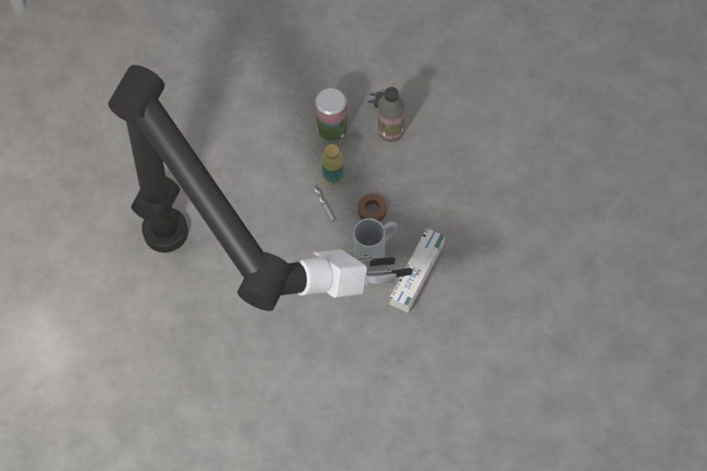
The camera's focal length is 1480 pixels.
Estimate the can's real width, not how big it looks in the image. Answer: ~0.06 metres
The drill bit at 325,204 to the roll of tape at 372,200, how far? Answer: ~0.10 metres
